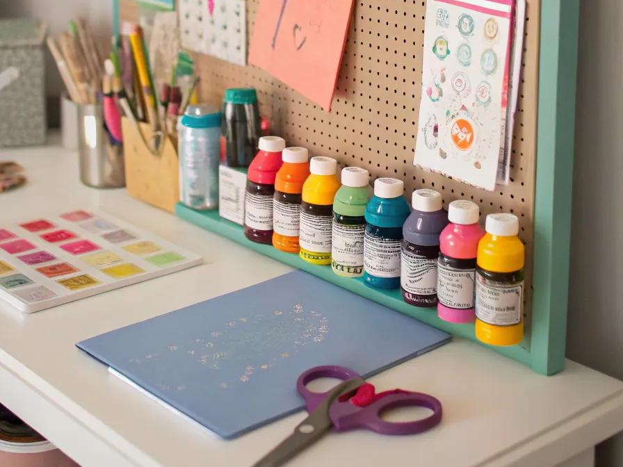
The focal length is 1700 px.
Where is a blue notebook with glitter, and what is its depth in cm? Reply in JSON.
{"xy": [257, 350], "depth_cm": 140.1}
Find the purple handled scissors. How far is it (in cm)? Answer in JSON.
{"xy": [348, 414], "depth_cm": 130.2}
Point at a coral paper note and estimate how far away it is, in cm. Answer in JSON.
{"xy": [305, 2], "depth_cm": 159.6}
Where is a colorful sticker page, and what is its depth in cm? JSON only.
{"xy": [58, 257], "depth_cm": 159.7}
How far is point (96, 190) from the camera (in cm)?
181.2
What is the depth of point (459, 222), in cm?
140.5
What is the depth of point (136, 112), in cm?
178.5
